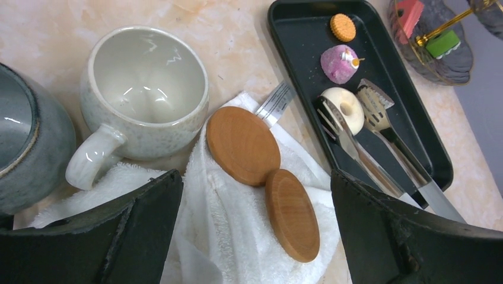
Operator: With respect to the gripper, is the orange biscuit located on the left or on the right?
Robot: Right
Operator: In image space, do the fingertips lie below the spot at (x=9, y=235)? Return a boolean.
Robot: False
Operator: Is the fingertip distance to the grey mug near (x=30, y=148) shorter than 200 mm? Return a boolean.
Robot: True
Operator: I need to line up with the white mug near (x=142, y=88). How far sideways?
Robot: Left: 109 mm
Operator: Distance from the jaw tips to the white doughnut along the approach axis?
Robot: 157 mm
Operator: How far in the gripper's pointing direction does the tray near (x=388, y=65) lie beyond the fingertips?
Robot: 309 mm
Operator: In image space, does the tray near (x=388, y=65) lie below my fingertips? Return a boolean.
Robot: False
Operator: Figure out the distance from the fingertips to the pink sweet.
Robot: 272 mm
